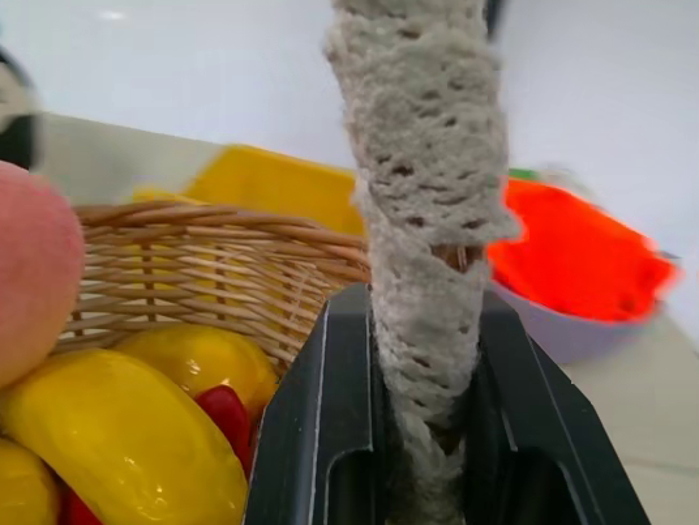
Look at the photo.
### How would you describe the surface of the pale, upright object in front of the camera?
Rough, with small holes

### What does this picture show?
A black gripper is at a pale, rough-textured upright object, with a basket of shiny yellow and red items, a pinkish round object and a bowl holding something bright orange-red behind it.

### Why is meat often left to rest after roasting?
Resting lets the juices settle back into the meat so it stays moist when cut.

### I want to know how far the cloth-wrapped handle @ (423, 227) is from the camera.
It's roughly 2 inches from the lens.

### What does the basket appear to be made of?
Woven wicker

